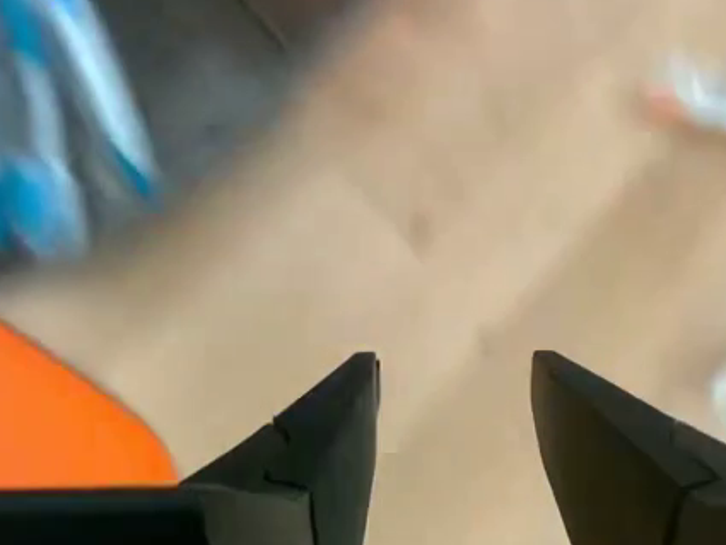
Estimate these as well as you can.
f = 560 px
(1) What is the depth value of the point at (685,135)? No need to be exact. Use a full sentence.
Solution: The camera is separated from the point at (685,135) by 0.25 meters.
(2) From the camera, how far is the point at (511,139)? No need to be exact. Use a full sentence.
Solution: Measured from the camera, the point at (511,139) is 0.23 meters away.
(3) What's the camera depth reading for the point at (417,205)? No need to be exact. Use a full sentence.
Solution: From where the picture was taken, the point at (417,205) is about 0.22 meters away.
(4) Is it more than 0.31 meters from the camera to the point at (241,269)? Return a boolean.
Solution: false
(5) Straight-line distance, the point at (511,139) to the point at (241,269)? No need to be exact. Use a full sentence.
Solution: A straight line from the point at (511,139) to the point at (241,269) would be 0.12 meters long.
